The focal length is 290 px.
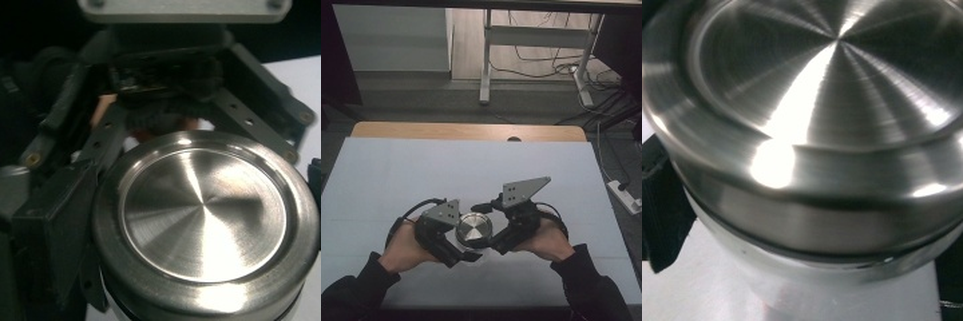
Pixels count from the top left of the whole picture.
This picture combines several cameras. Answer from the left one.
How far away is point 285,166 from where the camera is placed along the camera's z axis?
0.296ft

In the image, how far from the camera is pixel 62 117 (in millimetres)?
122

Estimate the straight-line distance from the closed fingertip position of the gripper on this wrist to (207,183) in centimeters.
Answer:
2.3

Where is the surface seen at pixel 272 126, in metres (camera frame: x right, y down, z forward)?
(0.055, -0.017, 0.140)

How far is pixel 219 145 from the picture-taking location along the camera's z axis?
0.097 meters

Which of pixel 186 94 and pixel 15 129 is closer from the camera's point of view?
pixel 186 94

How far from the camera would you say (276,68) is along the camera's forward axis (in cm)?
47.8

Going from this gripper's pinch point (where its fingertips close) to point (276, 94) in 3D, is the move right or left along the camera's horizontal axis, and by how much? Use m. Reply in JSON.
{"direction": "right", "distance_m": 0.038}

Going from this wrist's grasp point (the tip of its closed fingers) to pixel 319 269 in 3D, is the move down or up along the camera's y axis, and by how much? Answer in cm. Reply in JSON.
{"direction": "down", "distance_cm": 8.4}

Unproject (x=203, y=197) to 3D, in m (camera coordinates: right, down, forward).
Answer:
(0.013, 0.011, 0.086)

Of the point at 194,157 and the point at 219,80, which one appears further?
the point at 219,80

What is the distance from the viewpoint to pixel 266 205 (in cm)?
8.4

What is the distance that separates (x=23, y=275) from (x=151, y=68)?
9.2 cm

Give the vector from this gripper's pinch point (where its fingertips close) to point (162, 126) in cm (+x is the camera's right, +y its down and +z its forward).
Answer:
(-1.4, -2.4, 3.7)

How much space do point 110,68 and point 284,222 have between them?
0.094 metres

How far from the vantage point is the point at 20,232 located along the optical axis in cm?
6.5

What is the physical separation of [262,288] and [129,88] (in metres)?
0.092

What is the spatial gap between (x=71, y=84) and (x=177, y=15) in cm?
6.1

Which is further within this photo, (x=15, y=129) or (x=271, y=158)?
(x=15, y=129)

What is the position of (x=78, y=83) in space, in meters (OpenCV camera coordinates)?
(-0.035, -0.033, 0.127)

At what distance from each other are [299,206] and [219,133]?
35 mm

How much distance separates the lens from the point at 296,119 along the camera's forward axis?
12.8 cm

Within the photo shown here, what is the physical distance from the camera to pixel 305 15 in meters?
0.725

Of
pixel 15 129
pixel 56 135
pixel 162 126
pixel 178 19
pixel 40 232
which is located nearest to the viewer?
pixel 40 232

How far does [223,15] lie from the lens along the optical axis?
0.085m

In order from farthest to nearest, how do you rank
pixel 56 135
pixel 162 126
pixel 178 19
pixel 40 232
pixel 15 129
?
pixel 15 129 > pixel 162 126 > pixel 56 135 > pixel 178 19 > pixel 40 232
